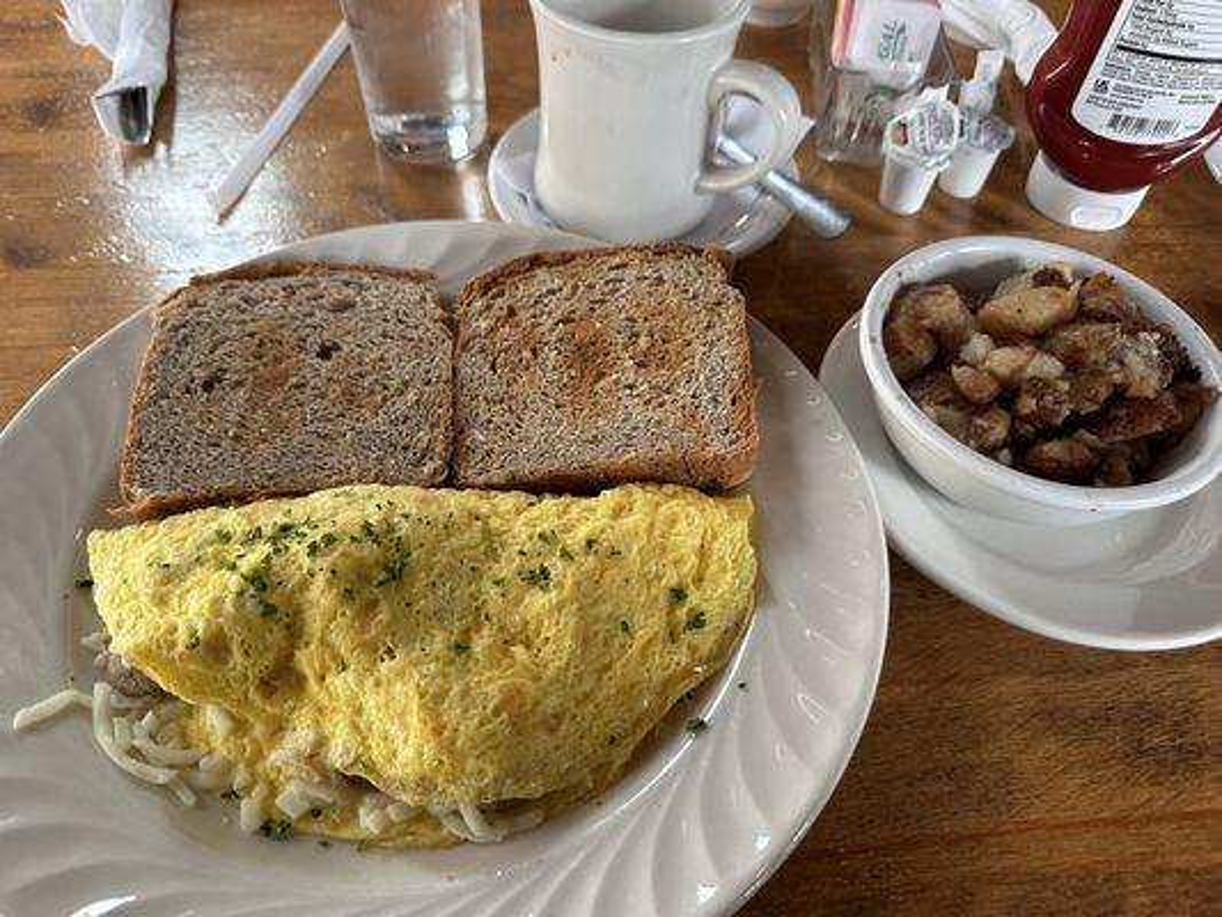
From where the camera is, is the omelette at pixel (416, 649) the more distant one compared to the white saucer at pixel (718, 228)? Write 1 for yes and 0 for no. -> 0
Calculate the distance from the point at (459, 594) to the omelette at pixel (416, 649). Answer in a sentence. -> The point at (459, 594) and the omelette at pixel (416, 649) are 0.023m apart.
Say the depth of the slice of rye toast at pixel (290, 388). Answer in a sentence. -> The slice of rye toast at pixel (290, 388) lies at roughly 0.478m from the camera.
Checking: how far is the slice of rye toast at pixel (290, 388) from the metal spoon at pixel (794, 196)? Answer in a sentence. -> A straight line from the slice of rye toast at pixel (290, 388) to the metal spoon at pixel (794, 196) would be 0.225m long.
Check if the point at (1035, 785) is closer to camera than the metal spoon at pixel (794, 196). Write 1 for yes and 0 for no. -> 1
Quick check: how far is the white saucer at pixel (718, 228) from the point at (223, 670)? Answer in a sentence. -> A string stretched from the white saucer at pixel (718, 228) to the point at (223, 670) would measure 0.271m.
Can you tell me which is farther away, the point at (450, 445) or the point at (223, 670)? Answer in a sentence. -> Depth comparison of the point at (450, 445) and the point at (223, 670): the farther is the point at (450, 445).
How far would I have to move to get from the point at (1035, 785) to the point at (450, 445) in a straight line? Answer in a sentence. -> distance from the point at (1035, 785) to the point at (450, 445) is roughly 0.232m
